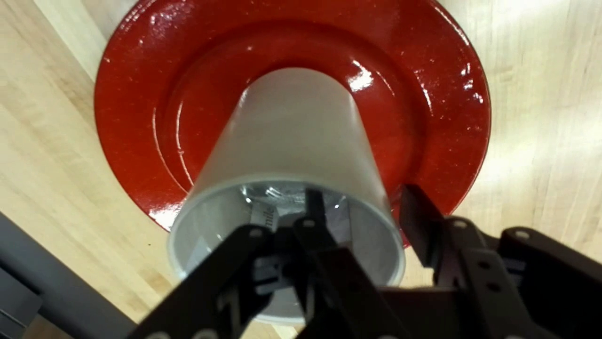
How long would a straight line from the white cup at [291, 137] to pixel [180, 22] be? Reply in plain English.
A string stretched from the white cup at [291, 137] to pixel [180, 22] would measure 97 mm.
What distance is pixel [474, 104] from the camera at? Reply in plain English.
The z-distance from the camera to pixel [474, 104] is 206 mm.
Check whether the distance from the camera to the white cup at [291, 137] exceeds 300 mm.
no
